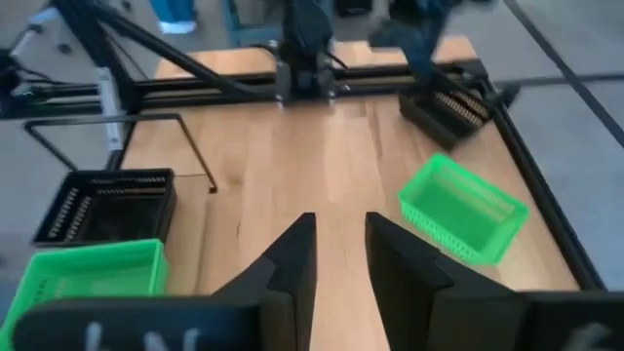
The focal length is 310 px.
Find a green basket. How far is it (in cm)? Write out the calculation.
Position in the image: (458, 209)
Endpoints: (440, 243), (480, 178)
Apparent span = sqrt((480 - 440)^2 + (243 - 178)^2) = 76 px
Real span ≈ 11.6 cm
Depth = focal length * real span / apparent span = 310 * 11.6 / 76 = 47.3 cm
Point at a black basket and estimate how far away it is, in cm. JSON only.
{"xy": [113, 205], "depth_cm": 47.5}
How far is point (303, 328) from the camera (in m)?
0.077
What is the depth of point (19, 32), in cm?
230.3
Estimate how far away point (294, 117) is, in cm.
62.8
